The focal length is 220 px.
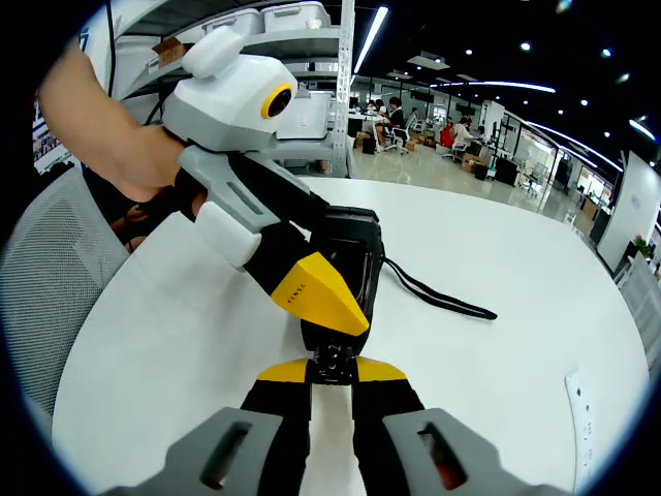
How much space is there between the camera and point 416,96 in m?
4.292

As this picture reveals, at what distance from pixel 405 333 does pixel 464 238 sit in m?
0.199

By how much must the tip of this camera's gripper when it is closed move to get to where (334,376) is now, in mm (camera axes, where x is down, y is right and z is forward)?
(3, -4, -21)

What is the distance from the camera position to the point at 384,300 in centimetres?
19.2

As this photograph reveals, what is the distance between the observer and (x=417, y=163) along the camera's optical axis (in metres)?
3.473

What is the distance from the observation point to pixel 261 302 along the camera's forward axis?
0.602 ft

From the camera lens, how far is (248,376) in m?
0.129

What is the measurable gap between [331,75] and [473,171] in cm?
341.2

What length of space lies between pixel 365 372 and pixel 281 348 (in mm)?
85

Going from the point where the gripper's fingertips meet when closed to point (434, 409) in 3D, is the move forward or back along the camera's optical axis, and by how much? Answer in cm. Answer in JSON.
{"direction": "back", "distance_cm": 7.2}

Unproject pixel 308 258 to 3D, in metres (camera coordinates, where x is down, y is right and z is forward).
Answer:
(0.001, -0.012, 0.099)

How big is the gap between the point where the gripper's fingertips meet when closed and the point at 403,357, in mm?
55

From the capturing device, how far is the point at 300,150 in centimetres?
81.8

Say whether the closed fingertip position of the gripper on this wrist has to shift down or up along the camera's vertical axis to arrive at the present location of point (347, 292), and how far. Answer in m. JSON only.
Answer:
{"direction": "up", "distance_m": 0.043}

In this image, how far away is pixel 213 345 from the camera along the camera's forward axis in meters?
0.144

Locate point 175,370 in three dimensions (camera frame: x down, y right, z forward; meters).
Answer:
(0.090, -0.125, 0.119)

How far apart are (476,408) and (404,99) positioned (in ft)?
20.414

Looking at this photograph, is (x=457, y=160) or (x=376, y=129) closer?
(x=376, y=129)

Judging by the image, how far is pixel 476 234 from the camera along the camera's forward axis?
0.966ft

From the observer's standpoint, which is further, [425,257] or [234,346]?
[425,257]

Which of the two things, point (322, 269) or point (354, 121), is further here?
point (354, 121)

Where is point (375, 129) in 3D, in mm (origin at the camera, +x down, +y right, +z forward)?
(-2337, 761, 3507)

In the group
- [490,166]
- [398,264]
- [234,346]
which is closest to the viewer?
[234,346]

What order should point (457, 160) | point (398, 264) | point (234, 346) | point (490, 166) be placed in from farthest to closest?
point (457, 160) > point (490, 166) > point (398, 264) > point (234, 346)

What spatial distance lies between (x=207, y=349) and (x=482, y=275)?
0.297 metres

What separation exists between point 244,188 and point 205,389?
0.457 ft

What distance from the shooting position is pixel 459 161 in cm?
387.4
